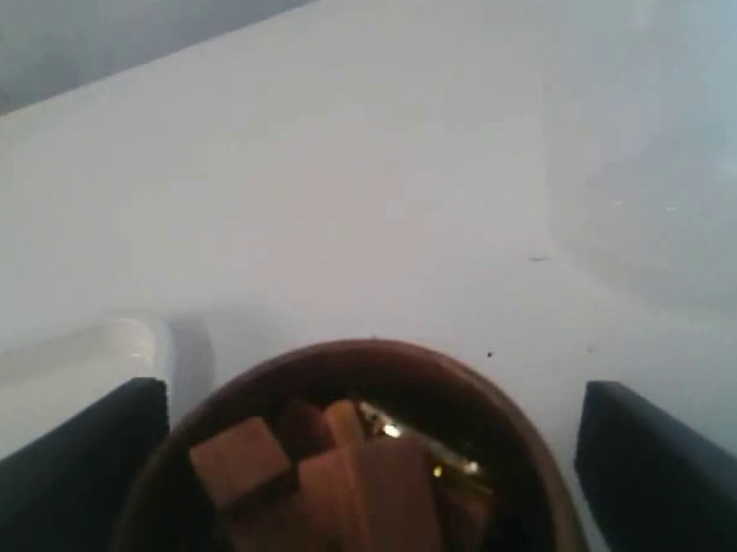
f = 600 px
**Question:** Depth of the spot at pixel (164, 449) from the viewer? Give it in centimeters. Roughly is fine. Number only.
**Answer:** 10

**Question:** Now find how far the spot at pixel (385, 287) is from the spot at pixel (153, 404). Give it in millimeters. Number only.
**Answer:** 125

